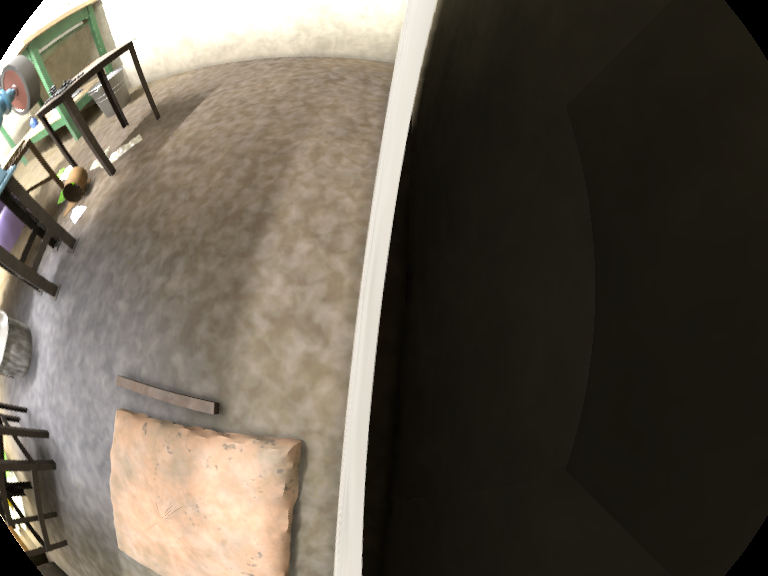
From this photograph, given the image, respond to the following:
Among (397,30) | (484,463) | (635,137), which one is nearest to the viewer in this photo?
(635,137)

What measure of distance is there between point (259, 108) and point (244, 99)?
0.148 m

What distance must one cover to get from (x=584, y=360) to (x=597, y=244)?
0.053 m

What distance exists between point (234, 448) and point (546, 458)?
49.9 cm

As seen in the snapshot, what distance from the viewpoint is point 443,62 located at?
0.422 m

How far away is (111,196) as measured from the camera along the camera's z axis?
0.588 metres

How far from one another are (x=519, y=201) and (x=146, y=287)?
785mm

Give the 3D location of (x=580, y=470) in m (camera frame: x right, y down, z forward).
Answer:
(0.086, 0.080, 0.076)

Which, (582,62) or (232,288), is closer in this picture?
(582,62)

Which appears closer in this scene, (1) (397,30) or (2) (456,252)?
(2) (456,252)

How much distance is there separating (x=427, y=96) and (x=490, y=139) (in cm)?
52.1

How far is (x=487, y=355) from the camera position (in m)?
0.191

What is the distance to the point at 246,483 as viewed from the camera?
0.351m

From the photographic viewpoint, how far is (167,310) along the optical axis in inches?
19.41

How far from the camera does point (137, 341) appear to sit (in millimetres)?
449

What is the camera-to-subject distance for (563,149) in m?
0.116

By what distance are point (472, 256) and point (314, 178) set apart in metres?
0.594

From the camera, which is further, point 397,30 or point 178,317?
point 397,30

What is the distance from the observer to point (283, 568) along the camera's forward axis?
0.968 ft

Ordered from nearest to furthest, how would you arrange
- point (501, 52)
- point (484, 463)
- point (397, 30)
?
point (484, 463), point (501, 52), point (397, 30)

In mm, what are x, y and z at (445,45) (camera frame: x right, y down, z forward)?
(135, -531, 408)

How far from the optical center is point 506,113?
18.2 cm

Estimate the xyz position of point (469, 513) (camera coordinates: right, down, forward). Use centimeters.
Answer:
(6.7, 17.6, 15.0)
